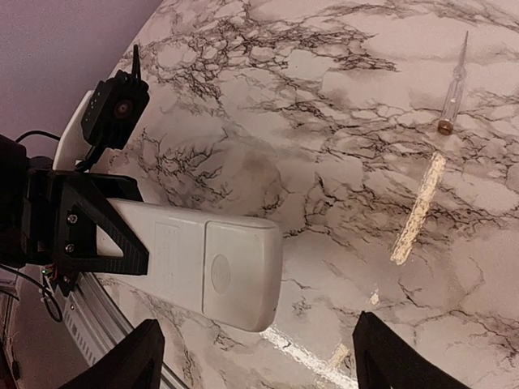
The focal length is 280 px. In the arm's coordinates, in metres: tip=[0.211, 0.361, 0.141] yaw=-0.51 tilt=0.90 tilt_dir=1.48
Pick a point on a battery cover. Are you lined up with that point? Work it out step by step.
Battery cover: pixel (239, 275)
Where the gripper would land if it went straight down: (332, 304)
Gap right in the picture ≈ -0.017 m
Gap up in the picture ≈ 0.022 m
Picture right, in the arm's axes = (cos(yaw), sin(yaw)) = (cos(-0.51), sin(-0.51)) = (0.873, -0.488)
Picture up, in the arm's axes = (-sin(yaw), cos(yaw)) = (0.488, 0.873)
Move = gap right · picture right + gap up · picture up = -0.017 · (0.873, -0.488) + 0.022 · (0.488, 0.873) = (-0.004, 0.028) m
New position = tip + move = (0.211, 0.361) + (-0.004, 0.028) = (0.207, 0.389) m
Distance to move = √((-0.004)² + 0.028²) = 0.028 m
Lined up (within 0.02 m)? 0.028 ≥ 0.02, so no
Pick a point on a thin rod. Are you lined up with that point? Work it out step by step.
Thin rod: pixel (450, 97)
Where the gripper would land if it went straight down: (332, 304)
Gap right in the picture ≈ 0.131 m
Gap up in the picture ≈ 0.163 m
Picture right, in the arm's axes = (cos(yaw), sin(yaw)) = (cos(-0.51), sin(-0.51)) = (0.873, -0.488)
Picture up, in the arm's axes = (-sin(yaw), cos(yaw)) = (0.488, 0.873)
Move = gap right · picture right + gap up · picture up = 0.131 · (0.873, -0.488) + 0.163 · (0.488, 0.873) = (0.194, 0.078) m
New position = tip + move = (0.211, 0.361) + (0.194, 0.078) = (0.405, 0.439) m
Distance to move = √(0.194² + 0.078²) = 0.209 m
Lined up (within 0.02 m)? 0.209 ≥ 0.02, so no
